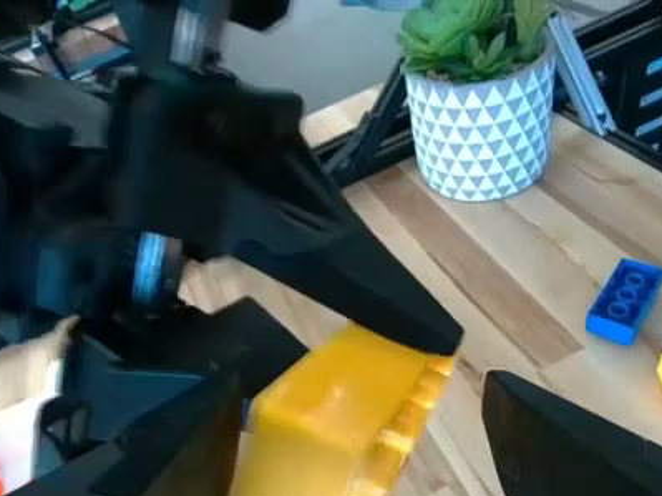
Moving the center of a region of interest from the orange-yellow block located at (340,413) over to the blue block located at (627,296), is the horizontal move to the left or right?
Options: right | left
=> right
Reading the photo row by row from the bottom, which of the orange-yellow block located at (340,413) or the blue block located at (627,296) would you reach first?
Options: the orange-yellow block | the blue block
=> the orange-yellow block
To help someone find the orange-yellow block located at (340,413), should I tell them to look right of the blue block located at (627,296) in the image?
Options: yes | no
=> no
